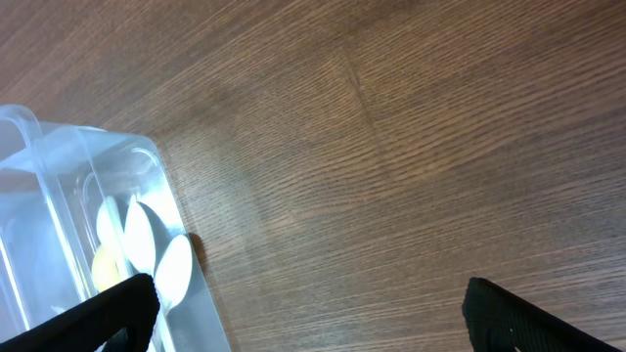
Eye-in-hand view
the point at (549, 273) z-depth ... 18.0 centimeters
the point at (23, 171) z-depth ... 28.7 centimeters
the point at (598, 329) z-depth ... 17.5 centimeters
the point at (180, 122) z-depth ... 25.6 centimeters
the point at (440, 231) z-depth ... 19.8 centimeters
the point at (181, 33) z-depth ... 25.0 centimeters
